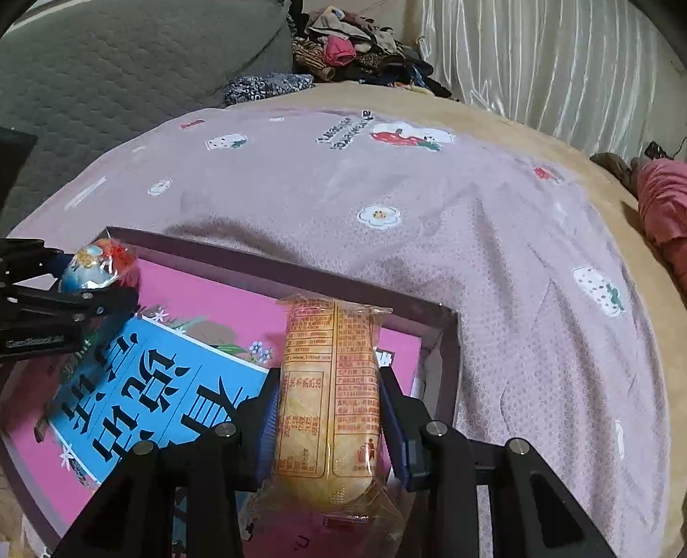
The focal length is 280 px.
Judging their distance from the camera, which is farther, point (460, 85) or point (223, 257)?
point (460, 85)

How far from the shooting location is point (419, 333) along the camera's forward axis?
0.157m

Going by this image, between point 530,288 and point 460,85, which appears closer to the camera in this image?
point 530,288

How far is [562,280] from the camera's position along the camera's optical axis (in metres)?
0.198

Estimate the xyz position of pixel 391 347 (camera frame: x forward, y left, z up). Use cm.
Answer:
(15.5, -2.7, -3.9)

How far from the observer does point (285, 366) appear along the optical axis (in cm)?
10.4

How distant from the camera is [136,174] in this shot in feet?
1.084

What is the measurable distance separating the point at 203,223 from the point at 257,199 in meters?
0.057

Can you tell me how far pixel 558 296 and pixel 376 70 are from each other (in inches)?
60.55

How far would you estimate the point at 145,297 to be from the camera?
177 millimetres

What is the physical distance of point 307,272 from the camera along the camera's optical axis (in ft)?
0.539

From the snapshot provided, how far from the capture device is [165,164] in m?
0.341

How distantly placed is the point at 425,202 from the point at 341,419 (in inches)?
8.72

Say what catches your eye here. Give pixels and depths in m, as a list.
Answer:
- quilt [427, 234]: 0.221 m
- biscuit packet [331, 395]: 0.094 m

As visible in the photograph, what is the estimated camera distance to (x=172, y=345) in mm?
152

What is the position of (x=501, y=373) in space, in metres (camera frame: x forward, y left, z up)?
(0.142, -0.094, -0.053)

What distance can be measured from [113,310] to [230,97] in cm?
99.7

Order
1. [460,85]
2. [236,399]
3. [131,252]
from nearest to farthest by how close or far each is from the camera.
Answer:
[236,399] → [131,252] → [460,85]
